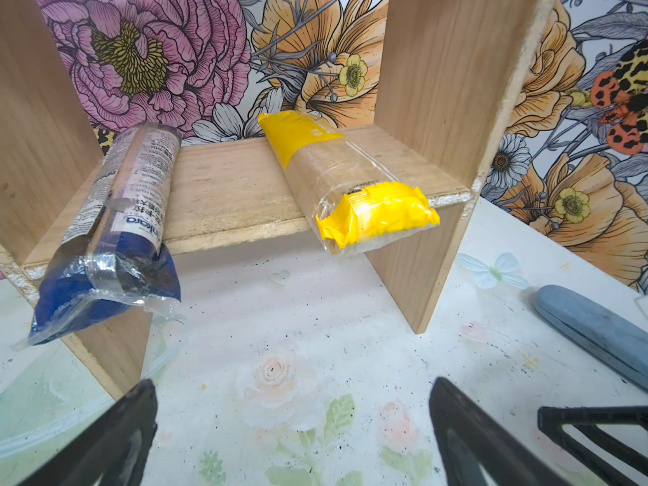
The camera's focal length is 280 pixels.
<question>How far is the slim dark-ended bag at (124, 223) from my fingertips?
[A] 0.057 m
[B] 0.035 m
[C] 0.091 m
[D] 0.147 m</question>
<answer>D</answer>
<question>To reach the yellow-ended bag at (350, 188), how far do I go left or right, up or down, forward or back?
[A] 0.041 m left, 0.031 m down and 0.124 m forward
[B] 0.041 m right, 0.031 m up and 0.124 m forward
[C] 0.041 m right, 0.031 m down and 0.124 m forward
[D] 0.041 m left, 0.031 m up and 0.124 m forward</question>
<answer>B</answer>
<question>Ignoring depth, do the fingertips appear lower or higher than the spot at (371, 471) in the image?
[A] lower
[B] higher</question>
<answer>B</answer>
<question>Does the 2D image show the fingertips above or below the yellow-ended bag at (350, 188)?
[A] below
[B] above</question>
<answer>A</answer>
